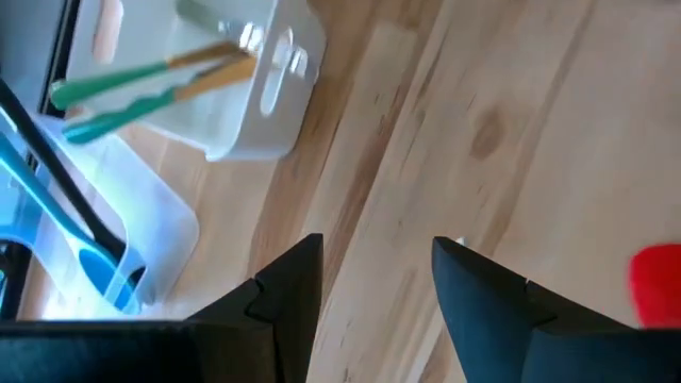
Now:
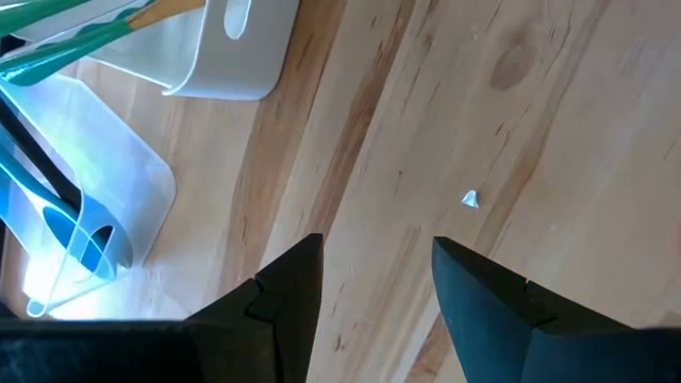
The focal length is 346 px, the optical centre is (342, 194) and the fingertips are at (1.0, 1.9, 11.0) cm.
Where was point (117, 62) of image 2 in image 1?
[161, 127]
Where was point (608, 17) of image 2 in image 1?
[557, 104]
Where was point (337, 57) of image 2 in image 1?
[346, 125]
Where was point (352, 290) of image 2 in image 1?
[358, 327]
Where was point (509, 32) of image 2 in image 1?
[485, 112]
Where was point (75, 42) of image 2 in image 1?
[127, 109]
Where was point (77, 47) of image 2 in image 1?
[128, 114]
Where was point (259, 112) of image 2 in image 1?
[277, 168]
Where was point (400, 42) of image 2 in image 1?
[398, 115]
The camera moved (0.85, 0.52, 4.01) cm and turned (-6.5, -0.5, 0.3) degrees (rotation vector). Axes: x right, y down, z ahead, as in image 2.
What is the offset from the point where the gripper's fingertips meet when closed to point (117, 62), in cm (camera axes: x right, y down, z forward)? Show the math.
Match in image 1: (161, 127)
Lens distortion: small
Without the rotation = (161, 127) rotated by (6.5, 0.5, -0.3) degrees = (159, 87)
Parallax in x = 159 − 117 = 42 px
Pixels from centre = 159 − 342 = -183 px
Depth = (focal length × move right − pixels from centre × move ahead) / parallax = (346 × 0.85 − (-183) × 4.01) / 42 = (294.1 − (-733.83)) / 42 = 1027.93 / 42 = 24.5 cm
Right of the camera ≈ -16.2 cm
Down from the camera ≈ -9.5 cm
Offset = (right, down, depth) − fingertips = (-16.2, -9.5, 24.5) − (1.0, 1.9, 11.0) = (-17.2, -11.4, 13.5) cm
Would the fingertips close on that exact spot? no
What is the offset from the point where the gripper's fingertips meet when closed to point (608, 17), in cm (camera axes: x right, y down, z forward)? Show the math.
Match in image 1: (557, 104)
Lens distortion: small
Without the rotation = (557, 104) rotated by (6.5, 0.5, -0.3) degrees = (569, 59)
Parallax in y = 59 − 17 = 42 px
Pixels from centre = 59 − 194 = -135 px
Depth = (focal length × move down − pixels from centre × move ahead) / parallax = (346 × 0.52 − (-135) × 4.01) / 42 = (179.92 − (-541.35)) / 42 = 721.27 / 42 = 17.2 cm
Right of the camera ≈ 13.4 cm
Down from the camera ≈ -8.9 cm
Offset = (right, down, depth) − fingertips = (13.4, -8.9, 17.2) − (1.0, 1.9, 11.0) = (12.4, -10.8, 6.2) cm
Would the fingertips close on that exact spot? no
